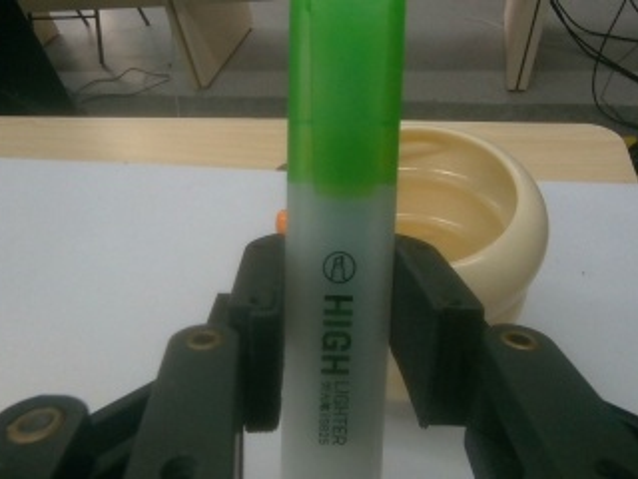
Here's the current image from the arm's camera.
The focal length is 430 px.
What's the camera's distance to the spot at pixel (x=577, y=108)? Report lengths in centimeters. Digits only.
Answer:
135.3
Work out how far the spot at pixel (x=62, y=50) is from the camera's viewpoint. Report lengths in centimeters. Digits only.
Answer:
205.0
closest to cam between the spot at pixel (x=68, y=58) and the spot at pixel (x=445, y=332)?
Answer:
spot at pixel (x=445, y=332)
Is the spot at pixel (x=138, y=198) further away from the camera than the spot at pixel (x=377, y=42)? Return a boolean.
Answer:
True
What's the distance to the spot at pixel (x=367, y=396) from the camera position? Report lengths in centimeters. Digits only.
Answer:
9.3
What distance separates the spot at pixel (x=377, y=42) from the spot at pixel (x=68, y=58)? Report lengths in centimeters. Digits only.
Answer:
240.4
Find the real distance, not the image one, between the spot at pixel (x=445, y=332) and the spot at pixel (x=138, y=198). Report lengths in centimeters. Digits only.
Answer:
31.5
